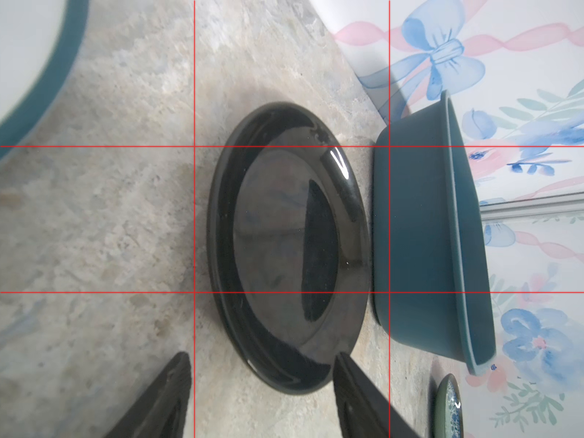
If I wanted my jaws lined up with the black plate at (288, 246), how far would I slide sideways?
1.4 cm right.
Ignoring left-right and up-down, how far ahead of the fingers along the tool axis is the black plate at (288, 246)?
Something like 6.0 cm.
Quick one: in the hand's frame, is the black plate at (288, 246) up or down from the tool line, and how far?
1.1 cm up relative to the gripper axis.
